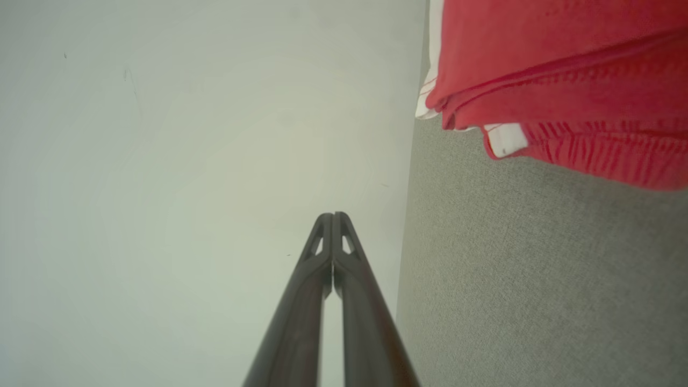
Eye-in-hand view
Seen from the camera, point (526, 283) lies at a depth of 0.181 m.
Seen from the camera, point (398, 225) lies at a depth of 0.642 m.
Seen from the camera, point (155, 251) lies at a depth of 0.625 m.
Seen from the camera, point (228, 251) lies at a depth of 0.628 m.
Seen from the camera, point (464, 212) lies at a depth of 0.269 m.
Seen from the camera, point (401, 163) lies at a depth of 0.586 m.
